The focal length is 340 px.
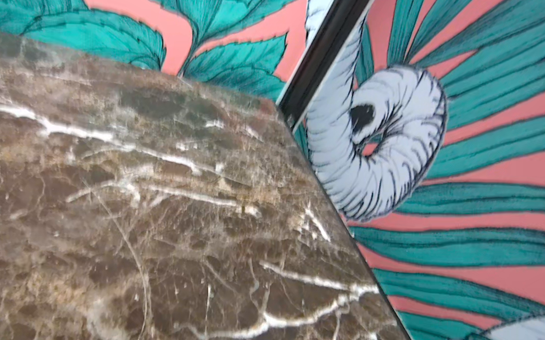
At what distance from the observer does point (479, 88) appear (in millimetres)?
361

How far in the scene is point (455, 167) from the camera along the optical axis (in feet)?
1.19

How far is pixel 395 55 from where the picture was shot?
44.5cm

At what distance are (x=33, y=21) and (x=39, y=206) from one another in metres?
0.28

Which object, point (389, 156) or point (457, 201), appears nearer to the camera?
point (457, 201)

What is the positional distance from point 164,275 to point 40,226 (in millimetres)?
88

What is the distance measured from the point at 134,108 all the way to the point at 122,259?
18.0 centimetres

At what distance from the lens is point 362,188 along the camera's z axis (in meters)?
0.45

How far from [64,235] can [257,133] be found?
0.26 meters

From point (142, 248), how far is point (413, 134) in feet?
1.02

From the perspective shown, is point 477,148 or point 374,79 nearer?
point 477,148

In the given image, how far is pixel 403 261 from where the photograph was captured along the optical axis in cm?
38.7

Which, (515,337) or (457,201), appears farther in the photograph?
(457,201)

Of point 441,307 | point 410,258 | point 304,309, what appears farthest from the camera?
point 410,258

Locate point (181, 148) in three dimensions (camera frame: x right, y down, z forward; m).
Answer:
(-0.092, -0.019, 0.326)

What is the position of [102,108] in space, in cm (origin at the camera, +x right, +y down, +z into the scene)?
(-16.7, -5.7, 31.2)

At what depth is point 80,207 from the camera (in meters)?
0.22

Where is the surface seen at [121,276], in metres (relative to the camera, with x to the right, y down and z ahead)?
(-0.098, 0.065, 0.198)

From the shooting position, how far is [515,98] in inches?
13.23

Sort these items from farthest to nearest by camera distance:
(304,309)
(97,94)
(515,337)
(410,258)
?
(410,258), (97,94), (515,337), (304,309)

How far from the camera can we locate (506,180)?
327 mm

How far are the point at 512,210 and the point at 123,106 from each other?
356mm

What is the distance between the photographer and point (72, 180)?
0.765 feet
